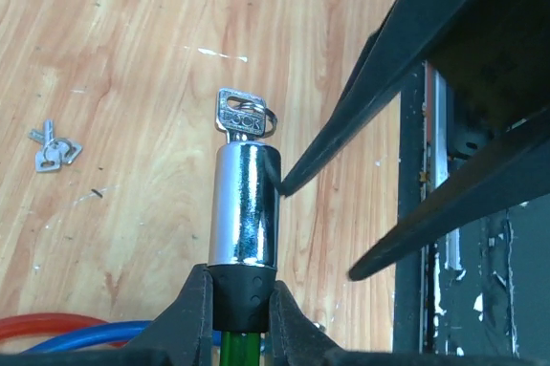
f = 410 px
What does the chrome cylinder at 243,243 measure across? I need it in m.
~0.020 m

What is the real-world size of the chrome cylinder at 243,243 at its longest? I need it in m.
~0.038 m

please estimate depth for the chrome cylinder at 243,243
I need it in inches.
~4.8 in

